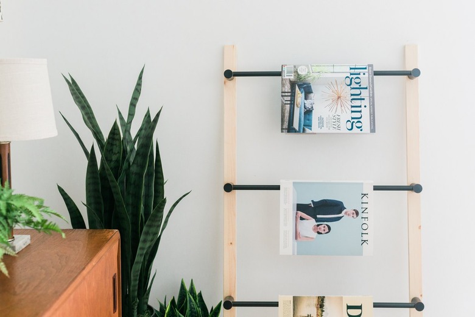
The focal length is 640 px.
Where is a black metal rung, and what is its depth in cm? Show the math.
Position in the image: (276, 186)
Edges: (223, 186), (421, 188)
Span in the image = √((421 - 223)² + (188 - 186)²) = 198 px
Actual span ≈ 60.1 cm
Distance from the camera = focal length × actual span / span in the image = 640 × 60.1 / 198 = 194.3 cm
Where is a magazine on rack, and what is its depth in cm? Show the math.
Position in the image: (327, 99)
Edges: (281, 98), (373, 99)
Span in the image = √((373 - 281)² + (99 - 98)²) = 92 px
Actual span ≈ 28.0 cm
Distance from the camera = focal length × actual span / span in the image = 640 × 28.0 / 92 = 194.8 cm
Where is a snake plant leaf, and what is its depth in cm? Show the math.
Position in the image: (124, 239)
Edges: (102, 153), (130, 314)
Span in the image = √((130 - 102)² + (314 - 153)²) = 163 px
Actual span ≈ 44.6 cm
Distance from the camera = focal length × actual span / span in the image = 640 × 44.6 / 163 = 175.1 cm
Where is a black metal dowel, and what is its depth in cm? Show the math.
Position in the image: (276, 304)
Edges: (223, 304), (422, 306)
Span in the image = √((422 - 223)² + (306 - 304)²) = 199 px
Actual span ≈ 61.2 cm
Distance from the camera = focal length × actual span / span in the image = 640 × 61.2 / 199 = 196.8 cm
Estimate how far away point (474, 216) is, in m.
2.002
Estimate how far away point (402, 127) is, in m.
2.001
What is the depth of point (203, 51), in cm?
200.2
